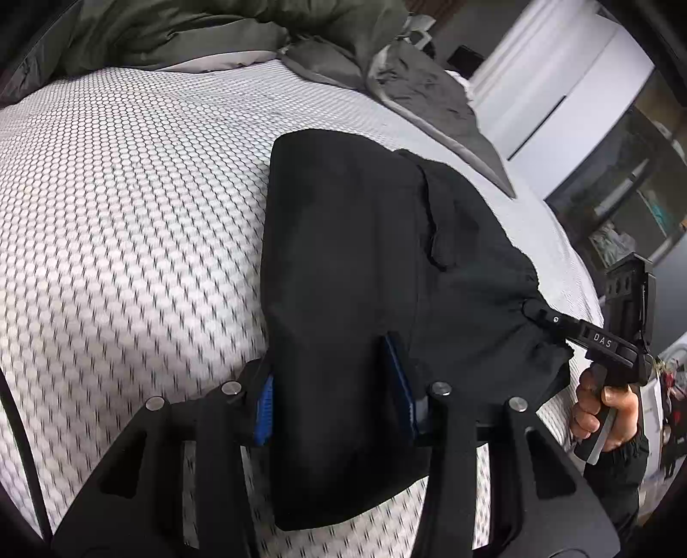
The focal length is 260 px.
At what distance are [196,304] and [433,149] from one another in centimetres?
56.1

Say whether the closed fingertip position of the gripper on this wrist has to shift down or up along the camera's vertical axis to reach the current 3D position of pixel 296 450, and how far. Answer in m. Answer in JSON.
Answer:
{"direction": "down", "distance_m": 0.033}

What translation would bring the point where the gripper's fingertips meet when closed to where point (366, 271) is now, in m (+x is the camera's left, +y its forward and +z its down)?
(-0.017, 0.004, -0.037)

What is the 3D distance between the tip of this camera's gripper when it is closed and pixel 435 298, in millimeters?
76

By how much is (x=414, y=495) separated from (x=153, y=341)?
169 millimetres

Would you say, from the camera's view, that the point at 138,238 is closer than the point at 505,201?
Yes

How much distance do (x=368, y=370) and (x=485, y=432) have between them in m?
0.061

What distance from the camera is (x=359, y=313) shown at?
12.3 centimetres

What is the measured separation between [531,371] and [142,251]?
1.028ft

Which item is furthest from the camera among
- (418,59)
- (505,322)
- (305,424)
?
(418,59)

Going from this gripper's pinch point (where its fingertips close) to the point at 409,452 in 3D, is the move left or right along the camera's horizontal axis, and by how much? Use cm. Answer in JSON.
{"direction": "right", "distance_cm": 3.6}

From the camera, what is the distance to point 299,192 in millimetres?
147

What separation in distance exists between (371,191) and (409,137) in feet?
1.360

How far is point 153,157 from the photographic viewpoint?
0.173 meters

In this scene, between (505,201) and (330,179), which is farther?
(505,201)

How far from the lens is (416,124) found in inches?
22.19

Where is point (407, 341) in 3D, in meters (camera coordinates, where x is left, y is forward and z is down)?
(-0.038, 0.133, 0.034)

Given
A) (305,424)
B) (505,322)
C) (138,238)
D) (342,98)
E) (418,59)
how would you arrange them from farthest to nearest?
(418,59) → (342,98) → (505,322) → (138,238) → (305,424)

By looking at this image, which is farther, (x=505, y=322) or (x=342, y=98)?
(x=342, y=98)

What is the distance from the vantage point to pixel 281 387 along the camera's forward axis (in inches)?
3.82

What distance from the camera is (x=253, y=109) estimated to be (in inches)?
11.53

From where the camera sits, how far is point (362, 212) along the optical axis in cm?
15.5

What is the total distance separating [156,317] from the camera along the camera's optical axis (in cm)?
11.6

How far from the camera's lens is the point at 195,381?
4.32 inches

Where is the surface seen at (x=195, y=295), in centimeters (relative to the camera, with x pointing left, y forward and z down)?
(7.7, 13.4, 1.1)

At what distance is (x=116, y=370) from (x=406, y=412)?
5.14 inches

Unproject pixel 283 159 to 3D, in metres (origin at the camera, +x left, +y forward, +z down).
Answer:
(0.034, 0.167, -0.080)
